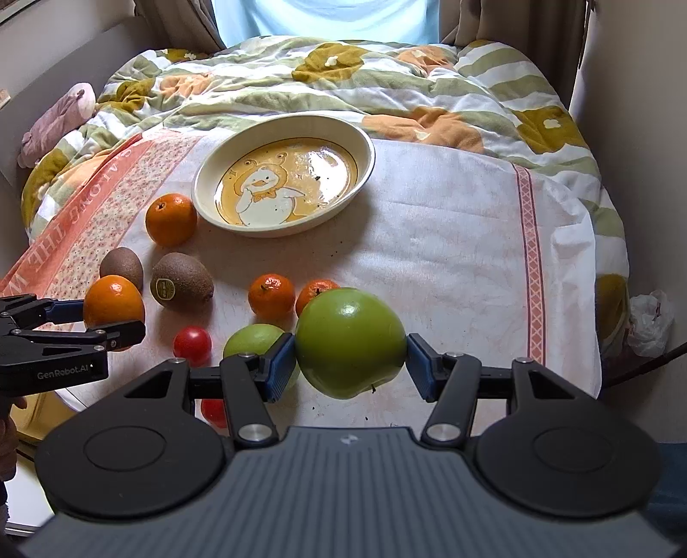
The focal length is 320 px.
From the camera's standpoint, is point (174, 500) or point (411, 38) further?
point (411, 38)

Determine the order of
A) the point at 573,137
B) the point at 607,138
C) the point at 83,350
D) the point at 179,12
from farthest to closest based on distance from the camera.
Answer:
1. the point at 179,12
2. the point at 607,138
3. the point at 573,137
4. the point at 83,350

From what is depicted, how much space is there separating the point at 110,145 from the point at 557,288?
1264mm

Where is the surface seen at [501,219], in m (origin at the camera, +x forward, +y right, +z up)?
(0.298, 0.157, 0.045)

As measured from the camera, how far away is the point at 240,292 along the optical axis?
0.273 metres

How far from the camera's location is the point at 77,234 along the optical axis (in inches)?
13.77

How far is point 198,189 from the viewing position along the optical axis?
0.316 meters

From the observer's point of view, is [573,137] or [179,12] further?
[179,12]

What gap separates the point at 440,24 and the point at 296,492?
146.8cm

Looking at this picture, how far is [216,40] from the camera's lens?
128.9 centimetres

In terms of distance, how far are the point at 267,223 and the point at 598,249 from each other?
1.777ft

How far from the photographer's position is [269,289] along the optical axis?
0.238m

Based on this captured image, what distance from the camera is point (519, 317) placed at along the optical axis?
23.7 centimetres

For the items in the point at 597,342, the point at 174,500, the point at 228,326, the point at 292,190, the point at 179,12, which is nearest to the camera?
the point at 174,500

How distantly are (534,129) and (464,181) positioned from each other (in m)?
0.565

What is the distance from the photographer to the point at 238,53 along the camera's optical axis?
114.9cm

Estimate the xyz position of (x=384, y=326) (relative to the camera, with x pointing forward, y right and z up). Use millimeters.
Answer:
(125, 15, -25)

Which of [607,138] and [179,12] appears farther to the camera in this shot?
[179,12]

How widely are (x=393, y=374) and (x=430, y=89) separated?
846 mm

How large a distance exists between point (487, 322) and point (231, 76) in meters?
1.160

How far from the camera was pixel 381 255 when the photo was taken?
11.24 inches

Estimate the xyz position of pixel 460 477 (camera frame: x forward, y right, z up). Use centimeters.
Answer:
(4.3, 1.9, -3.6)

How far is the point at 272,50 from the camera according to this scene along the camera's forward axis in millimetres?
1045
